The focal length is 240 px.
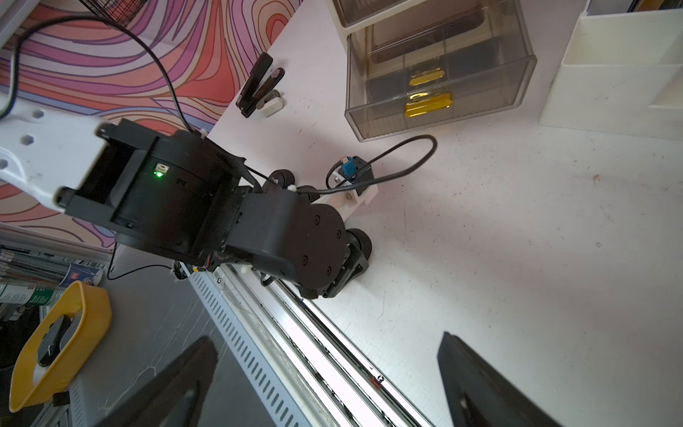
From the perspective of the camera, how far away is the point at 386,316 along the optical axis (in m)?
0.324

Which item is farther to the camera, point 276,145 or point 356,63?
point 276,145

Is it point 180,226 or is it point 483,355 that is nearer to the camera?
point 180,226

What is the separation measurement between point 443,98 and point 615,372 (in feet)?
0.982

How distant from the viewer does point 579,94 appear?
27.6 centimetres

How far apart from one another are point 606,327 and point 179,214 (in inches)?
15.70

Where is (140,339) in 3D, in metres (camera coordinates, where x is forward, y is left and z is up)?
(0.504, 0.400, -0.249)

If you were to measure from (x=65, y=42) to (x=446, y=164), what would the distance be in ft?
2.518

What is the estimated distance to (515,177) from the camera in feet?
1.048

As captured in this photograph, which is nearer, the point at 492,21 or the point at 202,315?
the point at 492,21

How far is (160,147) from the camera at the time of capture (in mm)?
161

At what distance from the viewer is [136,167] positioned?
0.155m

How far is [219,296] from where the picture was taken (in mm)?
456

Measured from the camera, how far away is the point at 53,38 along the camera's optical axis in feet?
1.550

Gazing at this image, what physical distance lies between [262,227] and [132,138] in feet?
0.336

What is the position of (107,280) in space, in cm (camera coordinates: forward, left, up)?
(64.3, 59.9, -16.9)

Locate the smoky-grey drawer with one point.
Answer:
(439, 118)

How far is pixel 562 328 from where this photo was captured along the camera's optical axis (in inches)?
9.83
